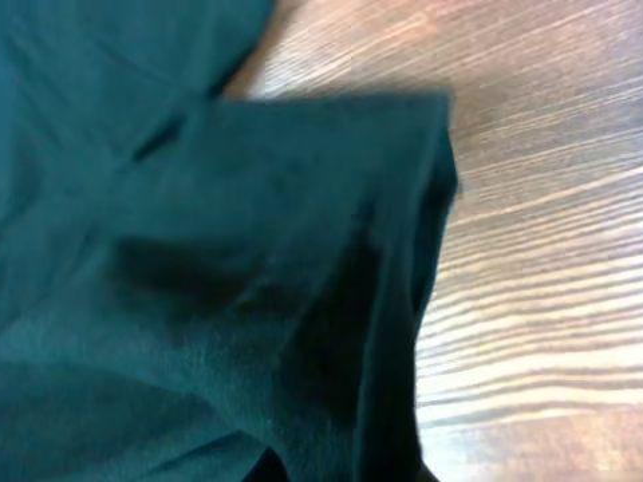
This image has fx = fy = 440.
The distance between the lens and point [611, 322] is 0.258m.
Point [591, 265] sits 0.255m from the camera.
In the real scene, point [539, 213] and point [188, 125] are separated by 0.258m, point to point.
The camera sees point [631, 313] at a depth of 0.252m.
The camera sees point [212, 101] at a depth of 0.325m.
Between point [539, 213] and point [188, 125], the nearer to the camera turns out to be point [539, 213].
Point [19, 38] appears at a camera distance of 0.365m.
